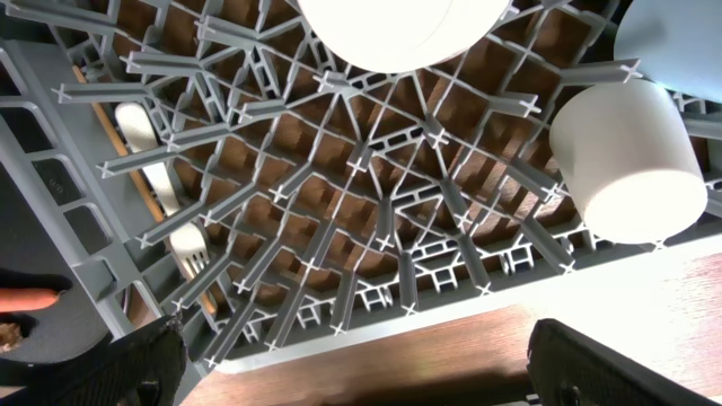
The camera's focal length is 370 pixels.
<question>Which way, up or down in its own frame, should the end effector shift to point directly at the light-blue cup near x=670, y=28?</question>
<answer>Shift up.</answer>
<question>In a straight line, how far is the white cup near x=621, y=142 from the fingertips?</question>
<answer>Around 19.7 cm, I'd say.</answer>
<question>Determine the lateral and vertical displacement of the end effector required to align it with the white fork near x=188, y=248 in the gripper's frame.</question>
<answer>The gripper should go 15.2 cm left and 10.1 cm down.</answer>
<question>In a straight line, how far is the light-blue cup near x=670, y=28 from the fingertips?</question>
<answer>Around 24.7 cm, I'd say.</answer>
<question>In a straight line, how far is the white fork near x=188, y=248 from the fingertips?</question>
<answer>Around 27.5 cm, I'd say.</answer>
